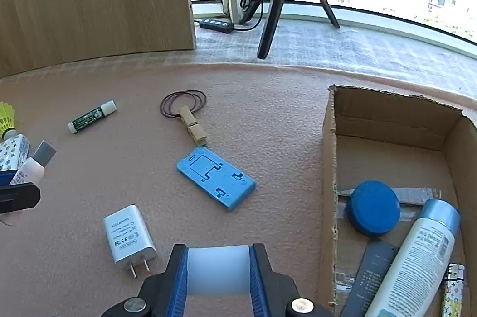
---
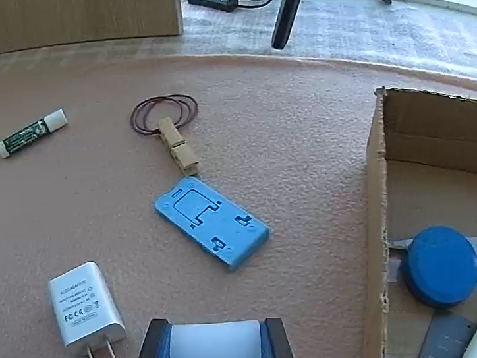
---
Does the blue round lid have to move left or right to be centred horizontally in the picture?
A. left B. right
A
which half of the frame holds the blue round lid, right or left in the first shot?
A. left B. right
B
